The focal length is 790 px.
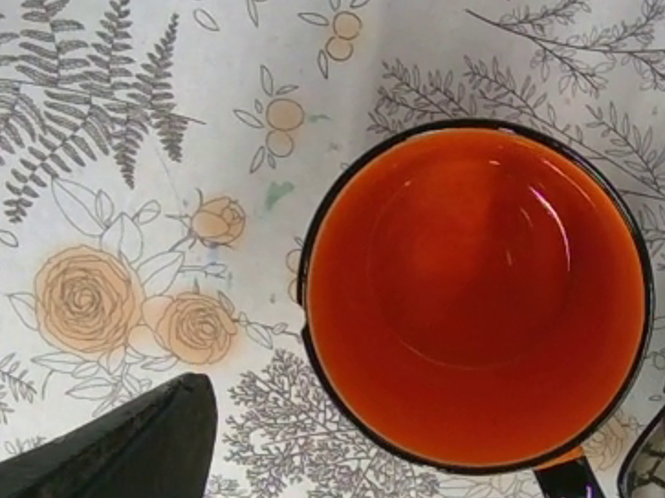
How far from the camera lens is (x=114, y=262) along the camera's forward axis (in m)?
0.296

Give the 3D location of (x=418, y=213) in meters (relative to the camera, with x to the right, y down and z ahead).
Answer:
(0.030, -0.012, 0.267)

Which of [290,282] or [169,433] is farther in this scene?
[290,282]

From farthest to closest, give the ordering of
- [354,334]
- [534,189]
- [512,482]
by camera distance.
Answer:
[512,482], [534,189], [354,334]

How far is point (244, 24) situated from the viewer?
280 millimetres

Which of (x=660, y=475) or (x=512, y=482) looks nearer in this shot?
(x=660, y=475)

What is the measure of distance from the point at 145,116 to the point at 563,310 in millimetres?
159

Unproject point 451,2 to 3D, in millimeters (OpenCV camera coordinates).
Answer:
(41, -83, 268)

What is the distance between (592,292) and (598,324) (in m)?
0.014

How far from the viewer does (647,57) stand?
0.849 ft

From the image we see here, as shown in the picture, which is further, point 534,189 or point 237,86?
point 237,86

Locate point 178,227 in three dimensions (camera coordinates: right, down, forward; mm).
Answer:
(-53, -7, 291)

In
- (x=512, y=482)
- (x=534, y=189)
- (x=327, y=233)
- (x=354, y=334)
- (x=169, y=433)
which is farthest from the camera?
(x=512, y=482)

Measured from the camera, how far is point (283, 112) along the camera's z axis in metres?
0.281

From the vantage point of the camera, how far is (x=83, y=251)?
0.976 ft

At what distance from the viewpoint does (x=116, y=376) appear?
30.0 cm

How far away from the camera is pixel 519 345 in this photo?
26.5cm

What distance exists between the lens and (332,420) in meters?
0.289

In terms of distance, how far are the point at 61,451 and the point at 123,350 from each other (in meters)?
0.195

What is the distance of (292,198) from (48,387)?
115mm

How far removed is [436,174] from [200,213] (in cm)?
8.5

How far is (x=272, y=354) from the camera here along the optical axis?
0.952 feet

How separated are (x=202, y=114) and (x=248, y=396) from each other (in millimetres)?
101
